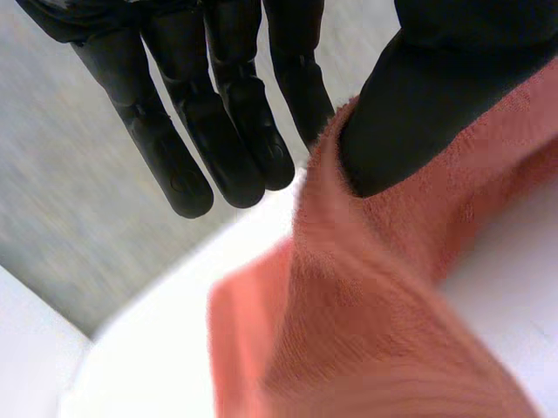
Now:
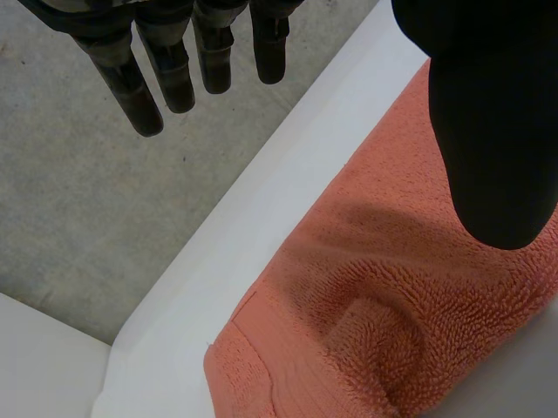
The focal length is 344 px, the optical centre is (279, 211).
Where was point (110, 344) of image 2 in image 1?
[88, 336]
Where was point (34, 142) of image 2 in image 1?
[69, 121]
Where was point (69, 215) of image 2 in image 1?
[84, 199]
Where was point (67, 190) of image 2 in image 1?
[89, 174]
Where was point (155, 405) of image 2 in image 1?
out of view
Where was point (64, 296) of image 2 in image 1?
[58, 278]
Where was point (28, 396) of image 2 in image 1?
out of view
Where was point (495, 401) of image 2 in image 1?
out of view
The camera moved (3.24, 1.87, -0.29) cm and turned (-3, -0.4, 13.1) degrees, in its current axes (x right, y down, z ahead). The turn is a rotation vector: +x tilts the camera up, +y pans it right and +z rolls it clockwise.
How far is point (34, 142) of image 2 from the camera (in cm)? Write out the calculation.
Match in image 1: (69, 121)
Lens distortion: small
Without the rotation = (69, 121) rotated by (3, 0.4, -13.1) degrees = (53, 152)
Parallax in x = 53 - 34 = 19 px
Pixels from centre = 53 - 279 = -226 px
Depth = (focal length · move right - pixels from centre · move ahead) / parallax = (344 · 3.24 - (-226) · (-0.29)) / 19 = (1114.56 - 65.54) / 19 = 1049.02 / 19 = 55.2 cm
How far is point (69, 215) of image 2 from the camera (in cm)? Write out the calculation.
Match in image 1: (84, 199)
Lens distortion: small
Without the rotation = (84, 199) rotated by (3, 0.4, -13.1) degrees = (87, 225)
Parallax in x = 87 - 69 = 18 px
Pixels from centre = 87 - 279 = -192 px
Depth = (focal length · move right - pixels from centre · move ahead) / parallax = (344 · 3.24 - (-192) · (-0.29)) / 18 = (1114.56 - 55.68) / 18 = 1058.88 / 18 = 58.8 cm
